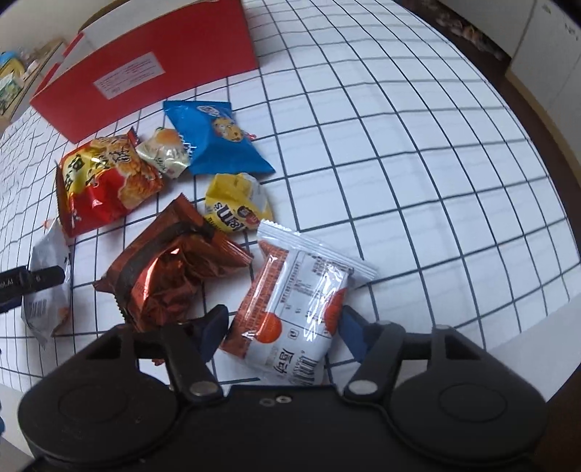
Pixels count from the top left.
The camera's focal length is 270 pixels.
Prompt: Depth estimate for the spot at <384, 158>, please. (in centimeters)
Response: approx. 20.4 cm

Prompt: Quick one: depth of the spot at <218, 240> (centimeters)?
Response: approx. 16.6 cm

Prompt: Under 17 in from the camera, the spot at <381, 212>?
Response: yes

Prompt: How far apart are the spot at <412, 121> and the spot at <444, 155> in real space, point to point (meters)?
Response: approx. 0.045 m

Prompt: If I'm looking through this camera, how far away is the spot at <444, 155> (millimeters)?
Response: approx. 198 mm

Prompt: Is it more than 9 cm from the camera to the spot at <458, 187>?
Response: yes

